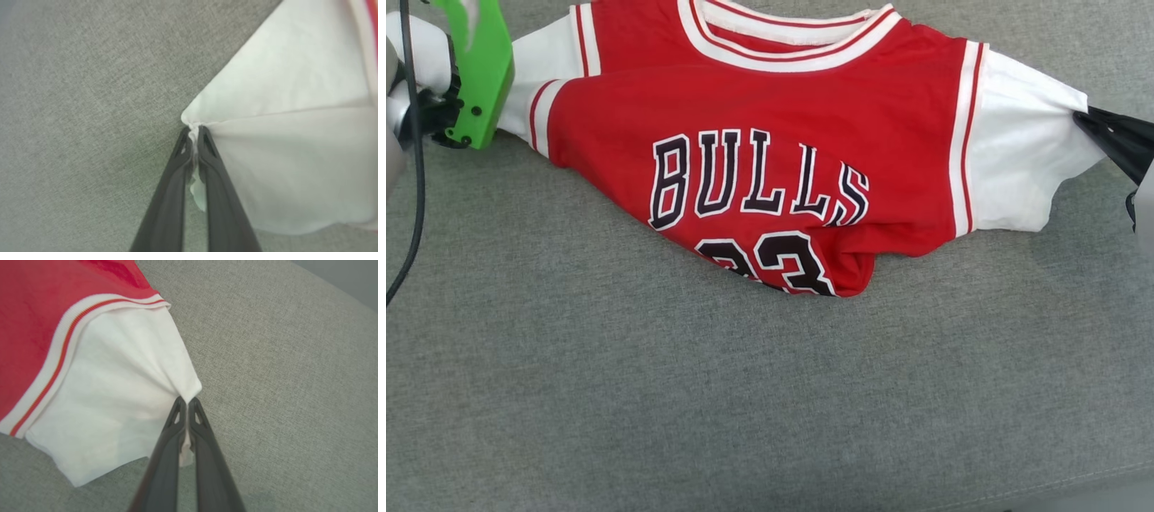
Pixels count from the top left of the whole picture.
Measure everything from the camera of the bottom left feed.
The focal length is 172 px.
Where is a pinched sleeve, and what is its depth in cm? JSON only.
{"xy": [114, 399], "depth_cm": 11.7}
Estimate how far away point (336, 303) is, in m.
0.19
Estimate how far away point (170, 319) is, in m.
0.13
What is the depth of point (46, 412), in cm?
11.6
